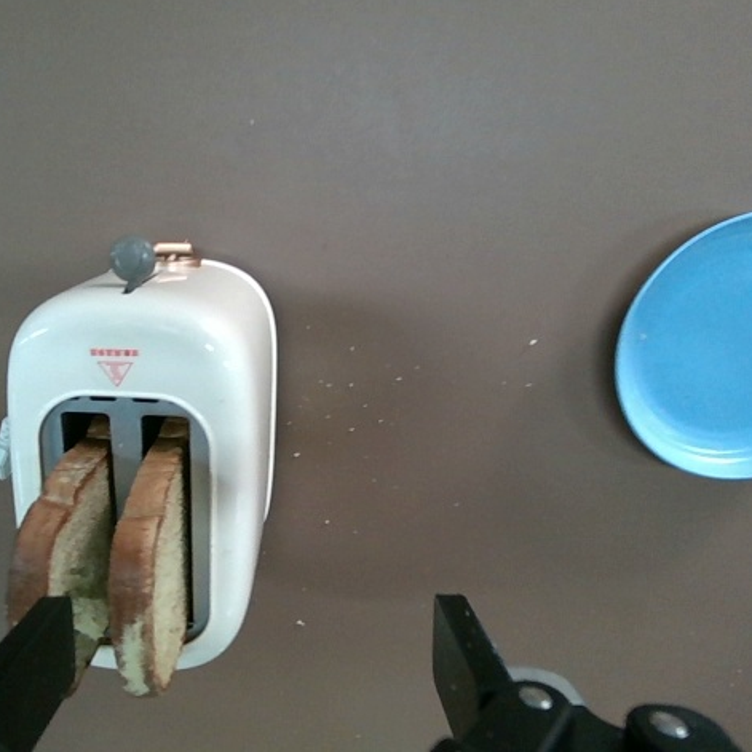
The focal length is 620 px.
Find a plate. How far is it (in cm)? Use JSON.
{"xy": [709, 337], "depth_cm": 45.1}
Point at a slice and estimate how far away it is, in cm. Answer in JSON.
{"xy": [149, 591], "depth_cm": 26.1}
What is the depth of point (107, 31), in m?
0.407
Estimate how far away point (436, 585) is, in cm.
52.1
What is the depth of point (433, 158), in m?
0.426
